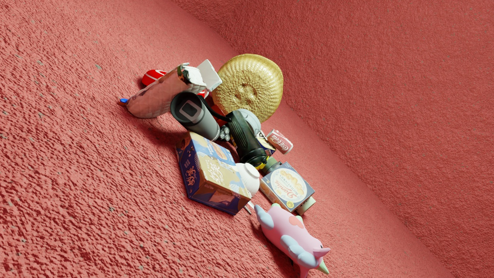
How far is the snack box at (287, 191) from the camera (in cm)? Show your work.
Opposite edges: (269, 171), (306, 210)
Physical span across the view ~ 18.0 cm
Apparent span = sqrt((306 - 269)**2 + (210 - 171)**2) = 54 px
Focal length ~ 350 px
Distance = focal length * physical span / apparent span = 350 * 18.0 / 54 = 116.7 cm
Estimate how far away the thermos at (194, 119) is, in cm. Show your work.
Opposite edges: (175, 96), (217, 138)
Physical span across the view ~ 16.9 cm
Apparent span = sqrt((217 - 175)**2 + (138 - 96)**2) = 59 px
Distance = focal length * physical span / apparent span = 350 * 16.9 / 59 = 100.3 cm
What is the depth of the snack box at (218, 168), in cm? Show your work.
Opposite edges: (190, 131), (231, 214)
Physical span across the view ~ 24.1 cm
Apparent span = sqrt((231 - 190)**2 + (214 - 131)**2) = 93 px
Distance = focal length * physical span / apparent span = 350 * 24.1 / 93 = 90.7 cm
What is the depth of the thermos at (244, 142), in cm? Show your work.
Opposite edges: (230, 112), (258, 167)
Physical span across the view ~ 21.5 cm
Apparent span = sqrt((258 - 230)**2 + (167 - 112)**2) = 62 px
Distance = focal length * physical span / apparent span = 350 * 21.5 / 62 = 121.4 cm
